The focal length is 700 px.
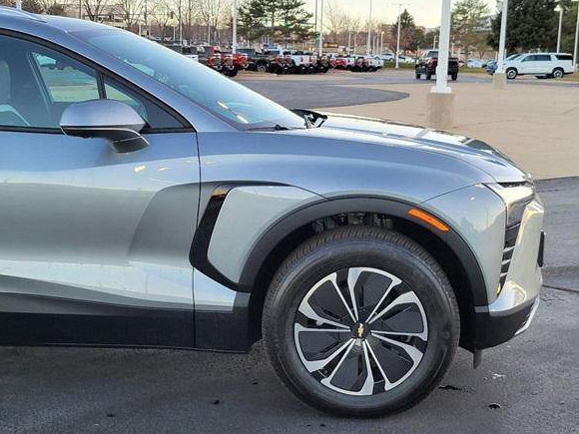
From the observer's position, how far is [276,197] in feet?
9.69

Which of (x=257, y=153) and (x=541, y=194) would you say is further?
(x=541, y=194)

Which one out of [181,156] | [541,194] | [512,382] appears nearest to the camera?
[181,156]

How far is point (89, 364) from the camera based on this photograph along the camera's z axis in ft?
12.5

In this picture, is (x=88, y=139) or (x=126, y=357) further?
(x=126, y=357)

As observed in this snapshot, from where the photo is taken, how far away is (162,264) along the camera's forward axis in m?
3.03

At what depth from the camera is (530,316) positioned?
321 centimetres

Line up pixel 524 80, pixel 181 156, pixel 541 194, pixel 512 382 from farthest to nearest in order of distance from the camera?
1. pixel 524 80
2. pixel 541 194
3. pixel 512 382
4. pixel 181 156

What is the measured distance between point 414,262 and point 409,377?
0.53 m

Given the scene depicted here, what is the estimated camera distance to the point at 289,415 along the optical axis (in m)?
3.23

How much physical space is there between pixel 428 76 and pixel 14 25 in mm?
44436

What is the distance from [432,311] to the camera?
9.81 feet

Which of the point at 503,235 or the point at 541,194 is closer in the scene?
the point at 503,235

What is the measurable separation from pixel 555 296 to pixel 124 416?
3.21 meters

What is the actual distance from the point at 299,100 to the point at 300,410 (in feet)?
61.4

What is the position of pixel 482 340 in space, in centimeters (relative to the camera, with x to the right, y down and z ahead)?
(85, 54, 307)

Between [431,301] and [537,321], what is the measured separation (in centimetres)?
182

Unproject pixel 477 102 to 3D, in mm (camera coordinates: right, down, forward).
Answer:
(6203, -3785, 23054)

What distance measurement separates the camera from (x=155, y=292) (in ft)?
9.95

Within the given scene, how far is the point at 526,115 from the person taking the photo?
1832 centimetres

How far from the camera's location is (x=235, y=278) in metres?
3.02

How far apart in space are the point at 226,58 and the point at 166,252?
37.3m

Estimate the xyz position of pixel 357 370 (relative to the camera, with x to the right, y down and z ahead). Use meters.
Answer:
(0.30, 0.68, 3.12)
